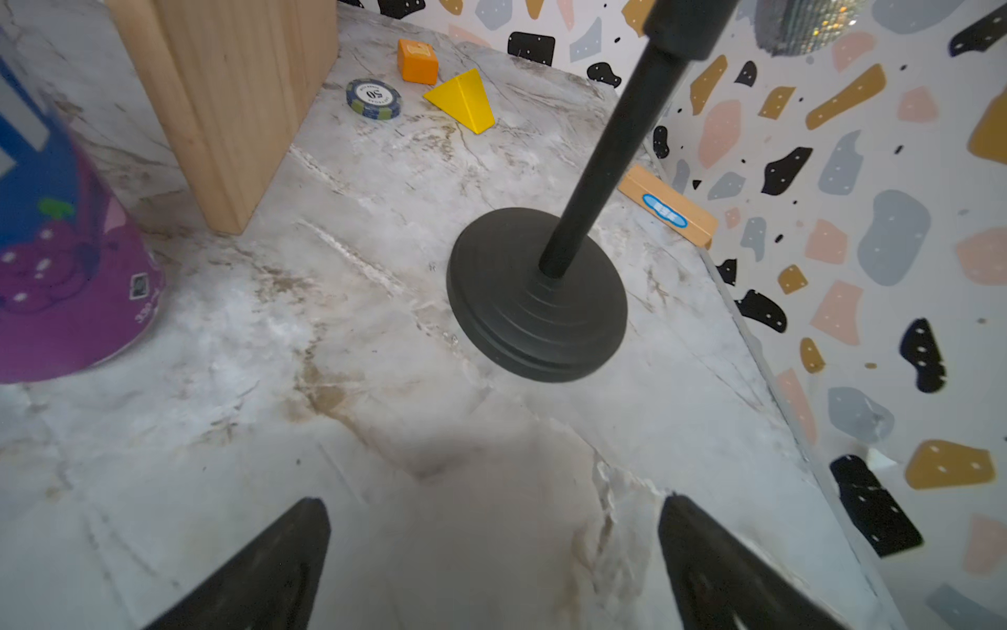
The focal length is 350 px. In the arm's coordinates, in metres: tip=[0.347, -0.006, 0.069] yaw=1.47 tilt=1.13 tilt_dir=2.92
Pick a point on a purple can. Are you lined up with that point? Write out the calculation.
Purple can: at (82, 279)
Where the gripper would land if it went straight down: (459, 542)
Error right in the image: about -0.133 m
Error up in the image: about 0.055 m
Image right, in the arm's axes = (cos(yaw), sin(yaw)) = (cos(1.47), sin(1.47)) = (0.101, 0.995)
Image up, in the arm's axes = (-sin(yaw), cos(yaw)) = (-0.995, 0.101)
Move = error right * image right + error up * image up = -0.133 * (0.101, 0.995) + 0.055 * (-0.995, 0.101) = (-0.068, -0.127) m
Target = tip + move = (0.347, -0.006) + (-0.068, -0.127) = (0.279, -0.133) m
Length of the move = sqrt((-0.068)^2 + (-0.127)^2) = 0.144 m
Lined up (within 0.02 m)? 0.144 >= 0.02, so no
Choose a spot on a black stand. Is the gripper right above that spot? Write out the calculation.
Black stand: at (536, 298)
Where the gripper would land if it went straight down: (459, 542)
Error right in the image: about 0.030 m
Error up in the image: about 0.105 m
Image right, in the arm's axes = (cos(yaw), sin(yaw)) = (cos(1.47), sin(1.47)) = (0.101, 0.995)
Image up, in the arm's axes = (-sin(yaw), cos(yaw)) = (-0.995, 0.101)
Move = error right * image right + error up * image up = 0.030 * (0.101, 0.995) + 0.105 * (-0.995, 0.101) = (-0.101, 0.040) m
Target = tip + move = (0.347, -0.006) + (-0.101, 0.040) = (0.246, 0.034) m
Length of the move = sqrt((-0.101)^2 + 0.040^2) = 0.109 m
Lined up (within 0.02 m)? 0.109 >= 0.02, so no
